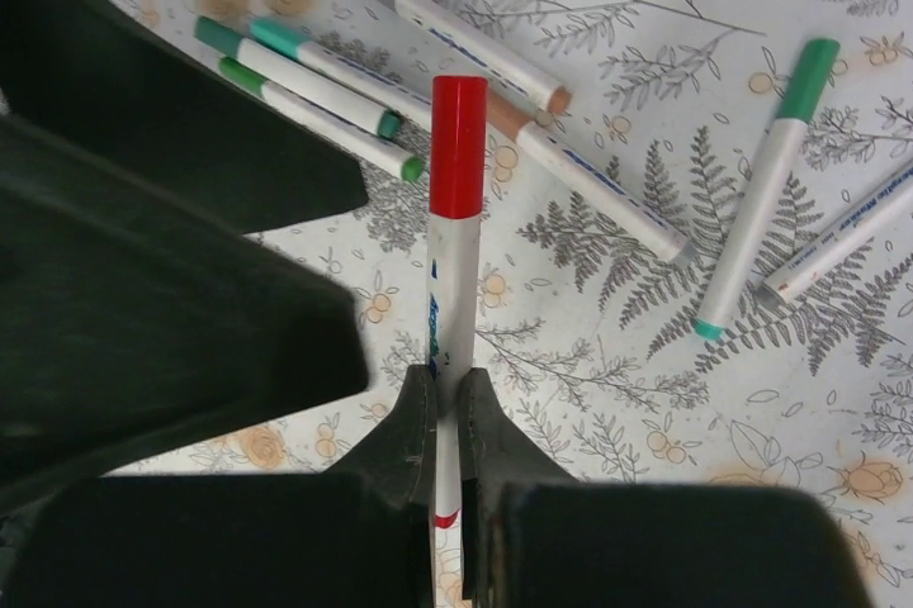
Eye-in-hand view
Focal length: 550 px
the thin white pen barrel located at (x=344, y=101) distance from viewpoint (inches):
10.4
breadth of the red cap located at (x=459, y=91) (inches):
0.5
the red cap located at (x=459, y=91)-the green cap located at (x=810, y=76) closer to camera:
red cap
